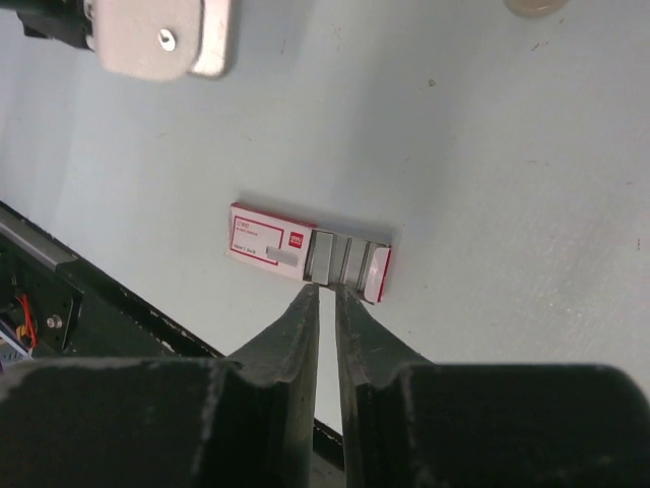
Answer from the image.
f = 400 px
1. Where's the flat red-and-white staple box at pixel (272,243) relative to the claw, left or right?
left
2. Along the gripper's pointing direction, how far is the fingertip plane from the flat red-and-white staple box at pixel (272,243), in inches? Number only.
3.8
